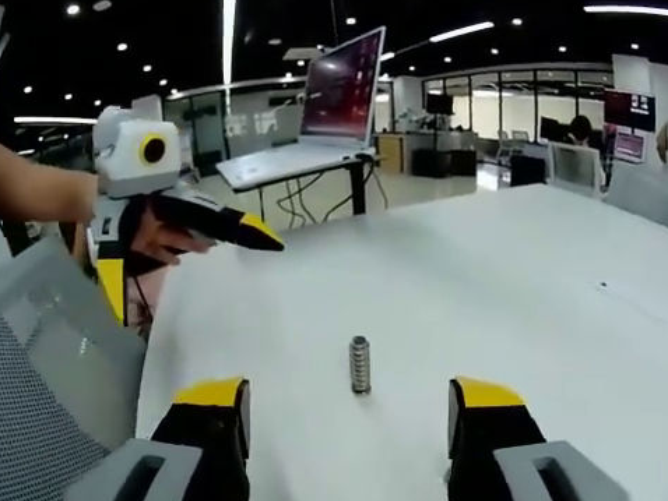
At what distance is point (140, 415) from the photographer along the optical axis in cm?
19.7

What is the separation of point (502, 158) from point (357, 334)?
561.9 centimetres

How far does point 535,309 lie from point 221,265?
1.573ft

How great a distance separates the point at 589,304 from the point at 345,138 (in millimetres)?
499

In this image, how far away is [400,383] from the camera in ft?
0.758

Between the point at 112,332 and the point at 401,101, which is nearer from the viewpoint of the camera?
the point at 112,332

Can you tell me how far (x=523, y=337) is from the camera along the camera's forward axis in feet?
0.832

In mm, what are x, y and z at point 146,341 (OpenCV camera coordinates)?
(-237, 113, 307)

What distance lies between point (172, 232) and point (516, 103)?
6.295 meters

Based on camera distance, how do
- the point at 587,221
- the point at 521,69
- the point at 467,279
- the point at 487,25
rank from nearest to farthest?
the point at 467,279
the point at 587,221
the point at 487,25
the point at 521,69

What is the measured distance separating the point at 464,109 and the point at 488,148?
3.184 feet

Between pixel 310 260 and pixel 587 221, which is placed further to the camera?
pixel 587 221

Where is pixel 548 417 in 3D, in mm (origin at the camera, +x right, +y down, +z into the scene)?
(170, 133, 161)

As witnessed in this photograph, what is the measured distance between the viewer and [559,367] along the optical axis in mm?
203

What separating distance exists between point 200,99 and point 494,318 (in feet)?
20.025

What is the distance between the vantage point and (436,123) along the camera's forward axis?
181.72 inches

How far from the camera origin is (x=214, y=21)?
2.895 meters

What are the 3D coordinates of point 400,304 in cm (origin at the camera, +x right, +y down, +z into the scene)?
(7.8, 6.4, 33.9)

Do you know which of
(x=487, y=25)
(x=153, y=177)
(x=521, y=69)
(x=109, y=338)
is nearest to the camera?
(x=153, y=177)

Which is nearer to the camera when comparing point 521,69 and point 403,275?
point 403,275

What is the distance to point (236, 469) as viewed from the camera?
2.66 inches

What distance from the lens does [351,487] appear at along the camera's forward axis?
0.481 feet

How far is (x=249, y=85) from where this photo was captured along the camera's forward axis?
491.8cm
